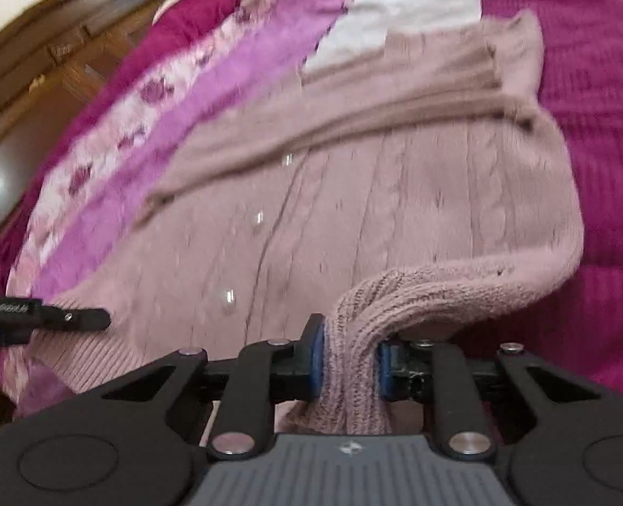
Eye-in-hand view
**Measure the straight-line distance from the surface at 583,177 to the surface at 45,50.**
About 1.735 meters apart.

**How much distance separates the camera from the surface at 130,240?**
Its depth is about 0.442 meters.

**how far away is the surface at 45,50 from the camera in this shot**
Maybe 1.169 meters.

**Between the surface at 163,82 and the surface at 137,296, which is nearer the lens?**
It's the surface at 137,296.

